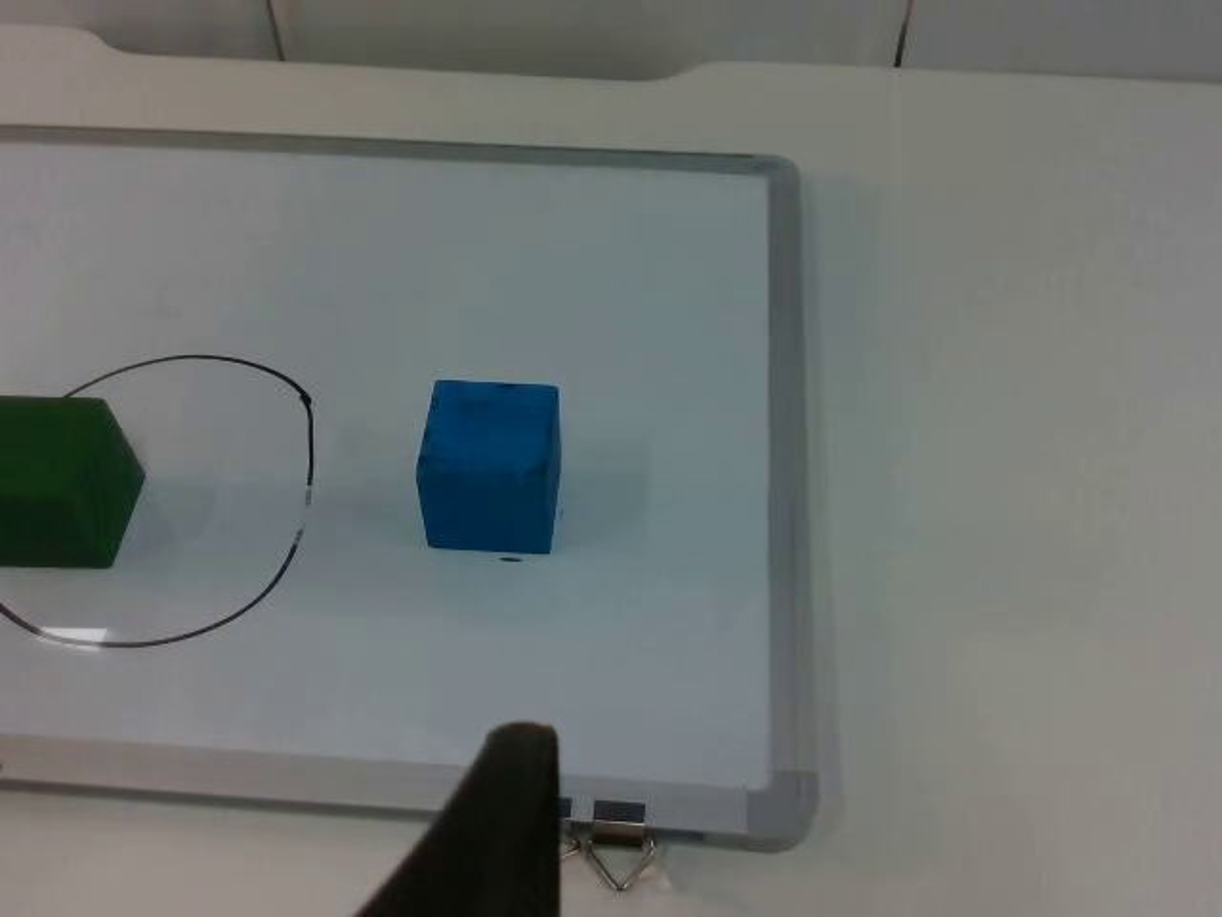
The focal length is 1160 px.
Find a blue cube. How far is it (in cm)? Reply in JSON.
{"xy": [491, 467], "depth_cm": 43.1}
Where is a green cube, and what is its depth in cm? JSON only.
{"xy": [67, 482], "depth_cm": 43.3}
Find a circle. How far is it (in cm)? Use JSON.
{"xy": [304, 501], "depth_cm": 48.7}
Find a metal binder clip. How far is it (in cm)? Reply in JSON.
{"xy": [619, 845], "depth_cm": 39.3}
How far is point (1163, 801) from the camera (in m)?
0.401
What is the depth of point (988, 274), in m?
0.576
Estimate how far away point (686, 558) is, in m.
0.464
